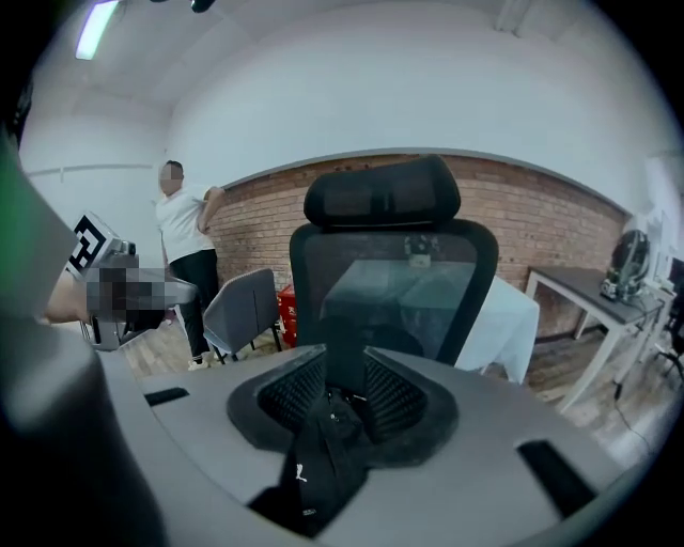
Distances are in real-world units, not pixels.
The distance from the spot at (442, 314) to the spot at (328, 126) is 108cm.
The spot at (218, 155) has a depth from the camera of 98cm.
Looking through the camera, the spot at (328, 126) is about 76cm away.
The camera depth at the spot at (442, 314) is 30cm.
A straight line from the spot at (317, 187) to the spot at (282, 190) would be 88cm long.
